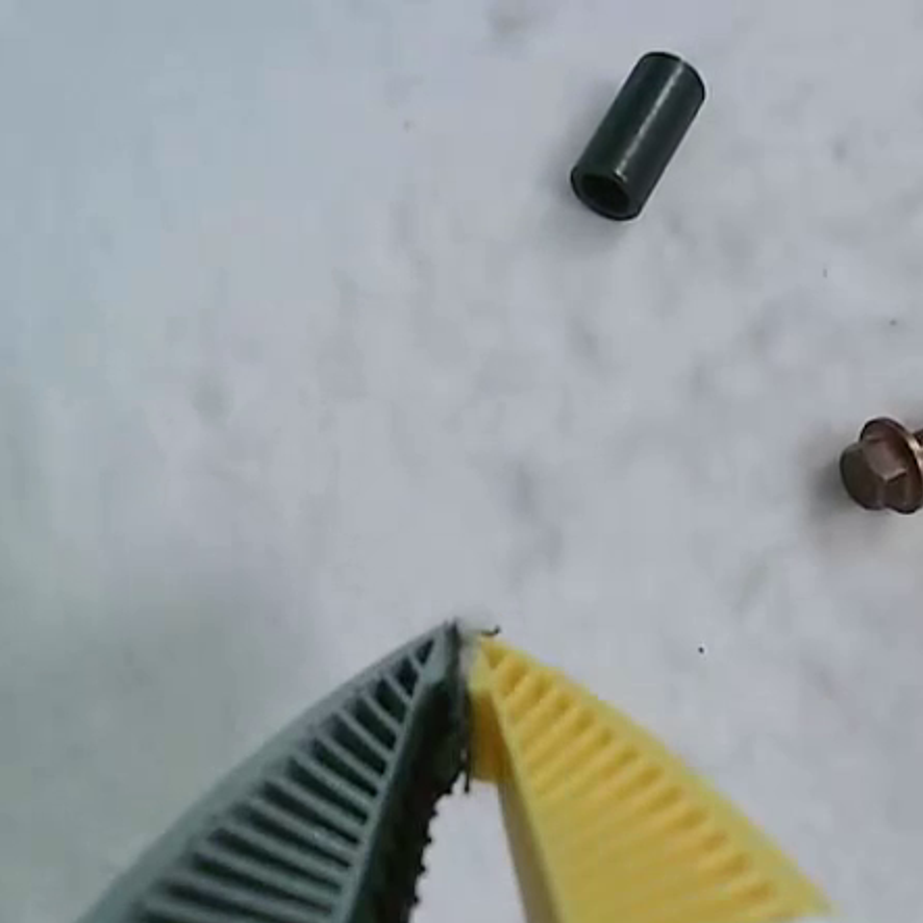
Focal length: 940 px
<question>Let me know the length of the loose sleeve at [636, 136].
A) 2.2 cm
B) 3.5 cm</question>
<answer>B) 3.5 cm</answer>
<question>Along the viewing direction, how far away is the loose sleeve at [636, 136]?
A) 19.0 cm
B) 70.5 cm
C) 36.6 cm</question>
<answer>A) 19.0 cm</answer>
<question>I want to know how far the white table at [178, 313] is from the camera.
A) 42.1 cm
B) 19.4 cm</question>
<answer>B) 19.4 cm</answer>
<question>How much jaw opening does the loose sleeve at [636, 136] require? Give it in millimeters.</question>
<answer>16 mm.</answer>
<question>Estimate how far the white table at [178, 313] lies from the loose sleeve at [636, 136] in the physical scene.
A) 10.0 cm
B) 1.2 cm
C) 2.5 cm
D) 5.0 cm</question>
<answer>A) 10.0 cm</answer>
